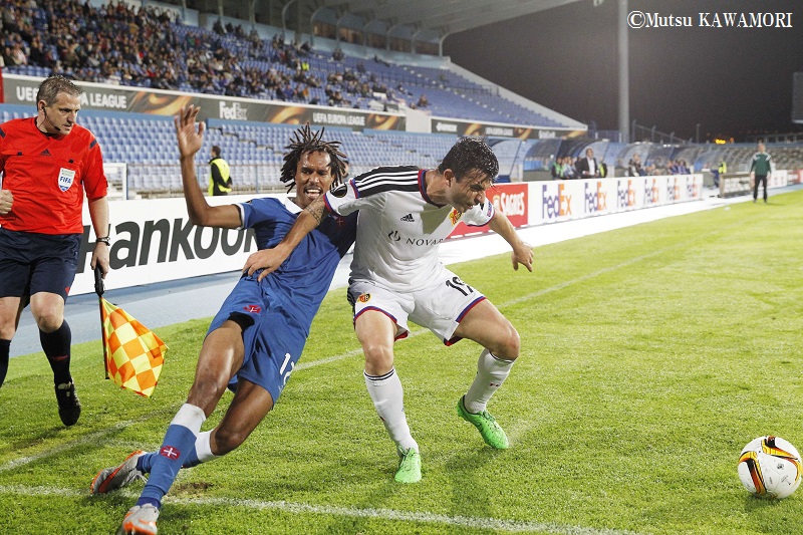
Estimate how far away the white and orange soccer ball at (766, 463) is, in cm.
341.6
